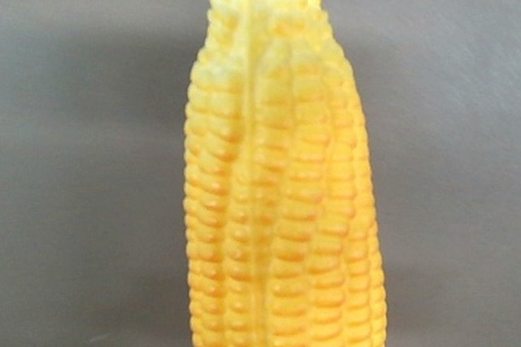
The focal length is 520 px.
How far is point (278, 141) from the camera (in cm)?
10.6
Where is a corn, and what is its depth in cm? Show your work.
Position in the image: (285, 273)
Opposite edges: (185, 218), (374, 208)
Span in pixels = sqrt((374 - 185)^2 + (218 - 208)^2) = 189 px
Physical span ≈ 4.2 cm
Distance from the camera = focal length * physical span / span in pixels = 520 * 4.2 / 189 = 11.6 cm
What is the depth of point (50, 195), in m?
0.212
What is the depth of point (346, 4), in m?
0.195
